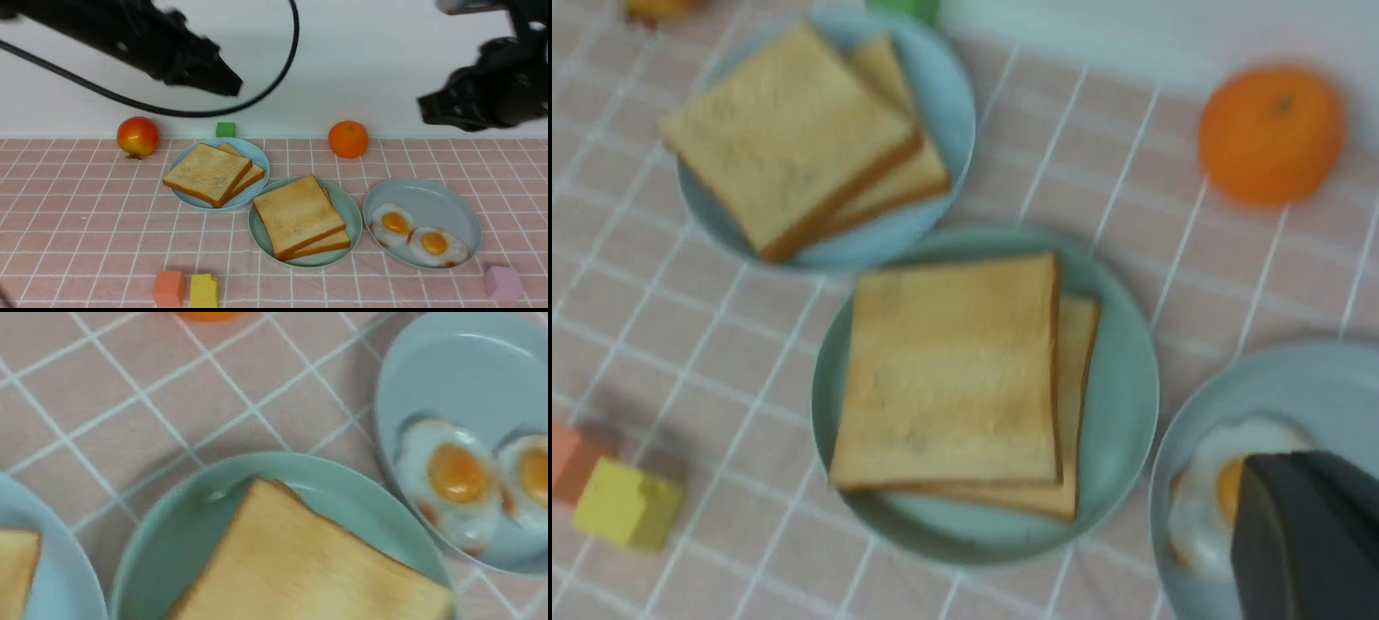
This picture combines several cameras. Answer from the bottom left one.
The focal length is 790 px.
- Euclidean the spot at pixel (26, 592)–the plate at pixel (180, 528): 8.3 centimeters
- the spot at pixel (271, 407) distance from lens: 45.5 centimeters
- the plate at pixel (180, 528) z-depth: 40.1 centimeters
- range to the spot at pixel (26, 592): 34.8 centimeters
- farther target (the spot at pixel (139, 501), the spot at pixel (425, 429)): the spot at pixel (425, 429)
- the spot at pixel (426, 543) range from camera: 43.2 centimeters
